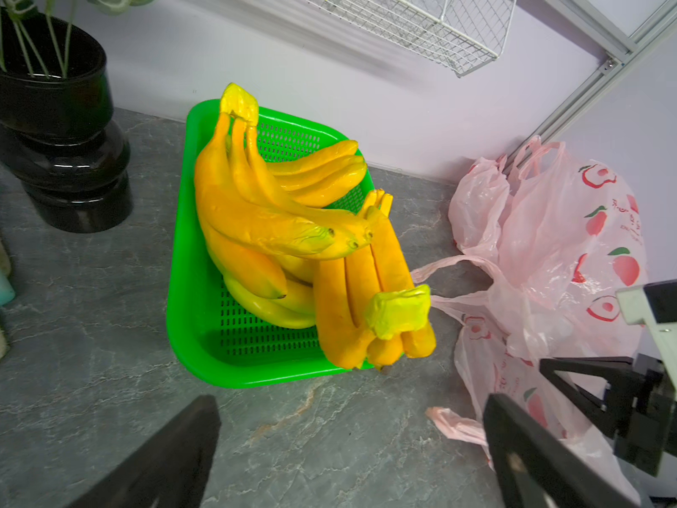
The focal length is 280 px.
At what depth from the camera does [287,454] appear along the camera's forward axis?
1.032 ft

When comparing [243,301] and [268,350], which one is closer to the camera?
[243,301]

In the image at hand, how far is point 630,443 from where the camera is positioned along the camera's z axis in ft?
0.759

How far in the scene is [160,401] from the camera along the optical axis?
0.966ft

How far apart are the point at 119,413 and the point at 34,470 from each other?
0.194 ft

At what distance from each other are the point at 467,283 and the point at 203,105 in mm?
555

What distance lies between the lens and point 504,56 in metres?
0.554

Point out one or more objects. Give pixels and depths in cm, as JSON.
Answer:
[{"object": "bright green perforated plastic basket", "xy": [185, 299], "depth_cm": 26.1}, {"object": "yellow bananas", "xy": [270, 221], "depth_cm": 21.5}]

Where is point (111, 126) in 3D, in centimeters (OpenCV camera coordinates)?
(-24.5, -12.9, 31.2)

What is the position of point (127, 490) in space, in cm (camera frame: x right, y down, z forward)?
(-4.6, 4.8, 6.4)

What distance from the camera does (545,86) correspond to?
62.9cm

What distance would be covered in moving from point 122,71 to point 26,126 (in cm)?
27.4

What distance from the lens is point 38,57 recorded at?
0.797ft

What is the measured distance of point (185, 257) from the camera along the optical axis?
27.7 centimetres

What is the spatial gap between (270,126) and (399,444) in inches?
18.48

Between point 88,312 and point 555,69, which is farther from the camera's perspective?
point 555,69

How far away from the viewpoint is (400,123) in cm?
63.0

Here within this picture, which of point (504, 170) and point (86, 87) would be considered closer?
point (86, 87)
